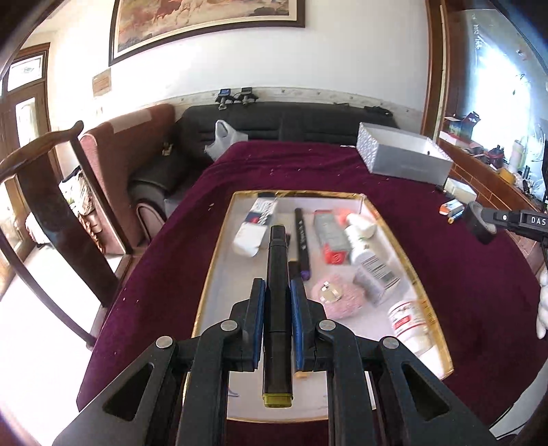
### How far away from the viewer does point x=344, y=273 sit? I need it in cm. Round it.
Approximately 26 centimeters.

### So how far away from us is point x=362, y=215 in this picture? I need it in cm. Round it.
Approximately 35 centimeters.

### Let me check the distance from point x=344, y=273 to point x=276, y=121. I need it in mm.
Approximately 1414 millimeters.

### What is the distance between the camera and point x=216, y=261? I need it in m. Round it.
Approximately 0.23 meters.

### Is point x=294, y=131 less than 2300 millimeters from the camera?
Yep.

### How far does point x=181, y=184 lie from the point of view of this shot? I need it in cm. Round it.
Approximately 123 centimeters.

